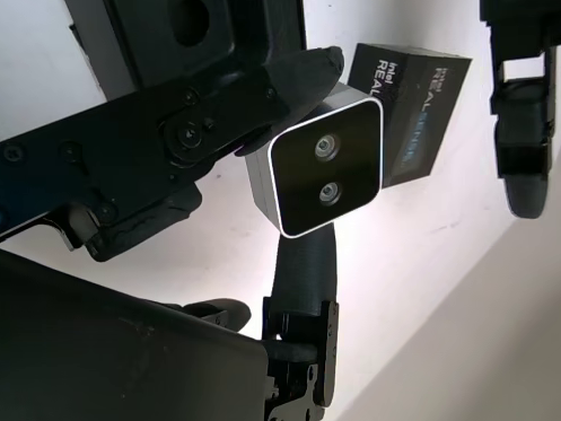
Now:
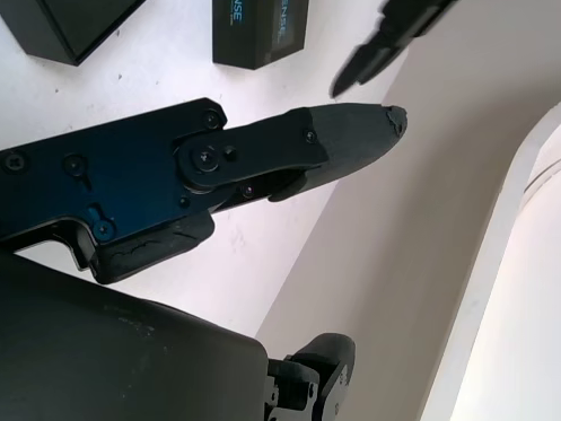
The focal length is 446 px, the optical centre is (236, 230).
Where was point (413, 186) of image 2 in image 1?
[527, 338]
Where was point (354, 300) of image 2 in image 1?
out of view
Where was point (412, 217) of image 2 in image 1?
[519, 374]
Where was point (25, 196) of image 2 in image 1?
on the gripper
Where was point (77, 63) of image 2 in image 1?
hidden
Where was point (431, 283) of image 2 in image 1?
out of view
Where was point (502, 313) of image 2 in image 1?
out of view
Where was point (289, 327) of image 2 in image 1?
out of view
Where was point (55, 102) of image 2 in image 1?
hidden
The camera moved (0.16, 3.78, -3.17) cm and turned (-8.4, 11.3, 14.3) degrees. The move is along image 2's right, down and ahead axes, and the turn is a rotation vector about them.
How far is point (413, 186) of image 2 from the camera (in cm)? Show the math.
Same point in image 1: (527, 338)
Lens distortion: small
With the camera's turn undone = (527, 338) rotated by (8.4, -11.3, -14.3) degrees = (420, 208)
Parallax in y = 208 - 186 = 22 px
Pixels from centre = 208 - 230 = -22 px
Depth = (focal length × move down - pixels from centre × move ahead) / parallax = (446 × 3.78 - (-22) × (-3.17)) / 22 = (1685.88 - 69.74) / 22 = 1616.14 / 22 = 73.5 cm
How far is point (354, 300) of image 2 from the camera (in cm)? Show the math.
Same point in image 1: out of view, so can't triangulate
Estimated depth ≈ 69.2 cm
